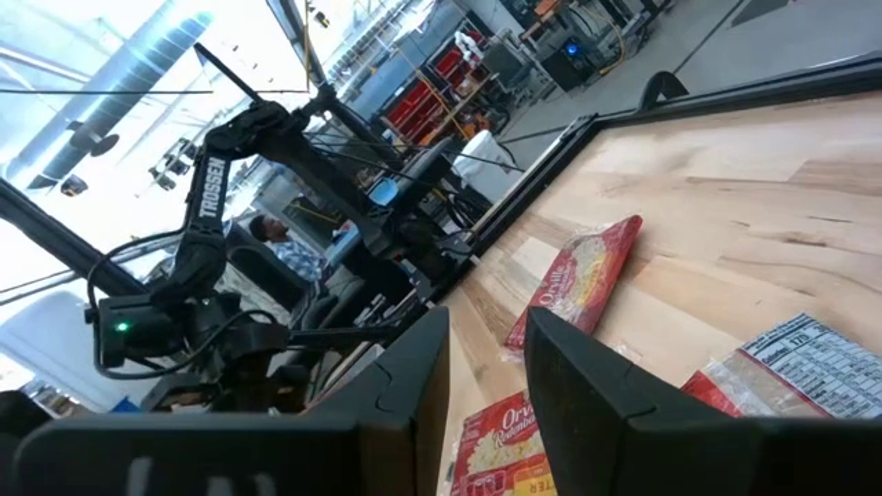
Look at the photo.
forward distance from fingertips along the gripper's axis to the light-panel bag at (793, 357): 10.3 centimeters
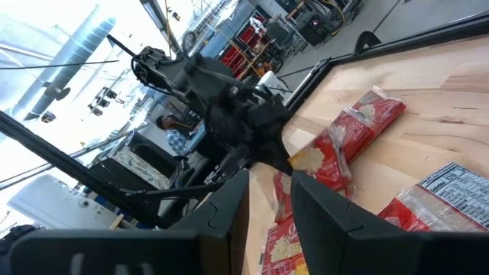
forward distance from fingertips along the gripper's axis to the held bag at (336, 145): 28.2 centimeters
